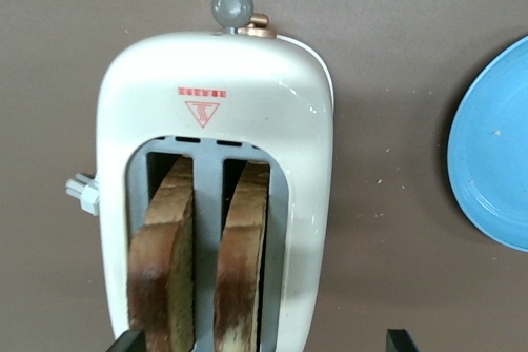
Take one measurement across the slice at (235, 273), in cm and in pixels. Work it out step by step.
Real size ≈ 2.0 cm
Opposite edges: (216, 272), (259, 275)
Apparent size = √((259 - 216)² + (275 - 272)²) = 43 px
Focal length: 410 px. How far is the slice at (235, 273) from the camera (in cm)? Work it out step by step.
Distance = focal length · real size / apparent size = 410 · 2.0 / 43 = 19.1 cm
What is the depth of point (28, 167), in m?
0.396
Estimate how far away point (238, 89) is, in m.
0.199
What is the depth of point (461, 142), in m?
0.350
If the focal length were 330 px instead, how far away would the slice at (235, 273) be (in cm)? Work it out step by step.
Distance = focal length · real size / apparent size = 330 · 2.0 / 43 = 15.3 cm
